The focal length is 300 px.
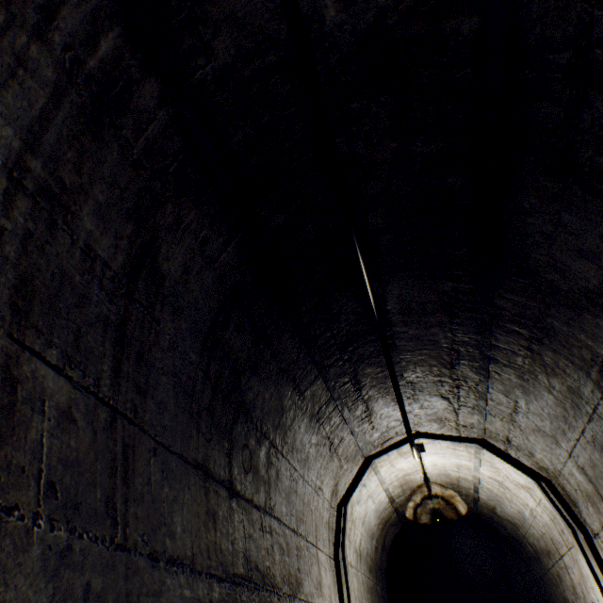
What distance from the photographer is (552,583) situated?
2.86 m

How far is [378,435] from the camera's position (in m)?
2.28

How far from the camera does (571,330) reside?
121cm

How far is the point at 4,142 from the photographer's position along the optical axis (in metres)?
0.67

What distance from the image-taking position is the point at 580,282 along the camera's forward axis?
3.51ft

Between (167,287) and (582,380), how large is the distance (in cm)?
176

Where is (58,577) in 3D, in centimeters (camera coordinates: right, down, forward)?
(-52, 59, 64)

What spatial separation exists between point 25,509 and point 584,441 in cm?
221

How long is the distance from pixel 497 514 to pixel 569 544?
3.61 feet

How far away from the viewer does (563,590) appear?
8.63 ft

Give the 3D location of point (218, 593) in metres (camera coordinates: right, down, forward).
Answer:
(-0.30, 1.03, 1.07)

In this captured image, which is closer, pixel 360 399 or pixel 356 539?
pixel 360 399

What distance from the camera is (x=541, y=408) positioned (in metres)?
1.63

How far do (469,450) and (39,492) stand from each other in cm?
281

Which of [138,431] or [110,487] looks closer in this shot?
[110,487]

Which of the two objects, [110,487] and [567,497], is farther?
[567,497]

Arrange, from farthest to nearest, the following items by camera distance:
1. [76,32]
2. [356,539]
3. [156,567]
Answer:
[356,539], [156,567], [76,32]

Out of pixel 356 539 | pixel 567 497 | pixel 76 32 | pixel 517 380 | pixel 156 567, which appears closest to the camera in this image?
pixel 76 32

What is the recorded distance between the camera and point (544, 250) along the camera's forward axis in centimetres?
108

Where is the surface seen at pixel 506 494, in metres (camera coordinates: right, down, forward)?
(1.84, 1.73, 2.71)

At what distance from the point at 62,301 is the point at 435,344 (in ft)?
5.33

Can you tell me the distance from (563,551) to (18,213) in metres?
3.83

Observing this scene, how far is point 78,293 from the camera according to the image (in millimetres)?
801
